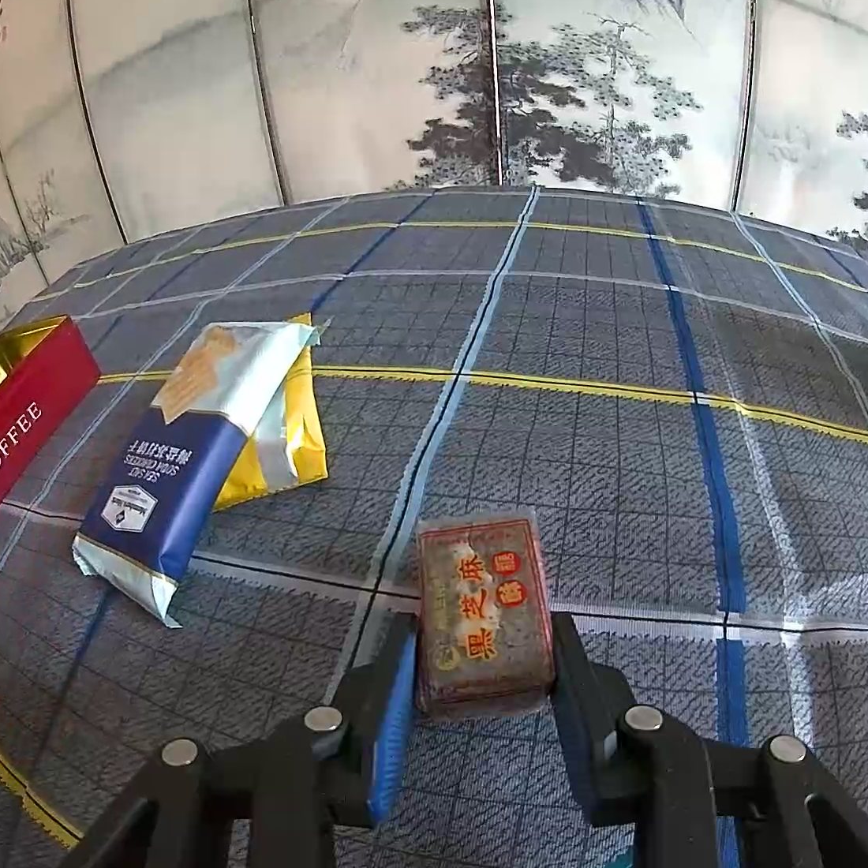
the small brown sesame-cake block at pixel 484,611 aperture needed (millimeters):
30
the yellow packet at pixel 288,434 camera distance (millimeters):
168
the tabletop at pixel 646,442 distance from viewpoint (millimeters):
176
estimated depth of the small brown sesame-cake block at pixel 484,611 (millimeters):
111
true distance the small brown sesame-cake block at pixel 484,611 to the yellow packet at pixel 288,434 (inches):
4.1
